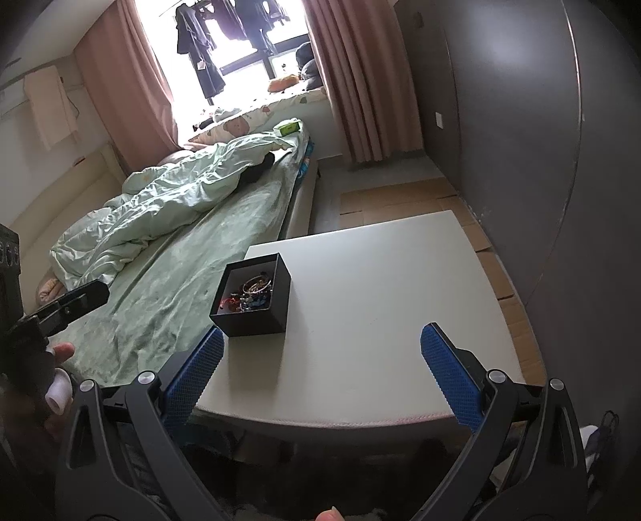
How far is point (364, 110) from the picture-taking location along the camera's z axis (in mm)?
1393

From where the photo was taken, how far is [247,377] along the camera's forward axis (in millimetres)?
303

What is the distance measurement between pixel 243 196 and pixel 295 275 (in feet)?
1.62

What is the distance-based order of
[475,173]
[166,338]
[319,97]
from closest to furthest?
1. [166,338]
2. [475,173]
3. [319,97]

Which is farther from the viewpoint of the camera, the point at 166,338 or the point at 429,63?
the point at 429,63

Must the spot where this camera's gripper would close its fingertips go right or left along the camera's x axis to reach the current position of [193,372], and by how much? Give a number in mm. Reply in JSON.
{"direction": "left", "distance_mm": 50}

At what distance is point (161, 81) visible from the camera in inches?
49.46

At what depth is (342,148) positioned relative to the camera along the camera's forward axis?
5.398 feet

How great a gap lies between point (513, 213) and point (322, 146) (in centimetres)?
145.5

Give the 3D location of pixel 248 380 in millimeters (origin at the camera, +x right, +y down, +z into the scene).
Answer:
(-101, 171, 299)

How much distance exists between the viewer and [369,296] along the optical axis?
357 millimetres

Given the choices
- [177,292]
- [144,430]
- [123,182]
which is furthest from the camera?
[123,182]

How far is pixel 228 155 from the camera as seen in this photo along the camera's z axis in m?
0.88

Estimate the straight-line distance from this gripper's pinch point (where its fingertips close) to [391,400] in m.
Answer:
0.18

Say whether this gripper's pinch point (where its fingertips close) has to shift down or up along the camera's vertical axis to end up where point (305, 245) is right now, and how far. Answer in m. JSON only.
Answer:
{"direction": "up", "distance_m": 0.059}

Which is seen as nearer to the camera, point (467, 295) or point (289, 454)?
point (467, 295)

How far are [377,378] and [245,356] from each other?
0.630 feet

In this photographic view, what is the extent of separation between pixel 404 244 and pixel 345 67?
1.41m

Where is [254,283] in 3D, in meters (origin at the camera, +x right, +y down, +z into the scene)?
(-0.112, 0.044, 0.406)

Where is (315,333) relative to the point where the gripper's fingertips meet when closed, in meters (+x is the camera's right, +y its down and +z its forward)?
(-0.009, 0.071, 0.206)

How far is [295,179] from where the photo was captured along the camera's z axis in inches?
42.87

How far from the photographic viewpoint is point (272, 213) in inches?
29.54

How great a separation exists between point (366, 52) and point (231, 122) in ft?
3.69

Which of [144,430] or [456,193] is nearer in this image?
[144,430]

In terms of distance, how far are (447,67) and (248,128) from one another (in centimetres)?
144.7

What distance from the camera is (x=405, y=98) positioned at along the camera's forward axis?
1.34 meters

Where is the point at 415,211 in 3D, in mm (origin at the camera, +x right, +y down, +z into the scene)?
(485, -235, 1190)
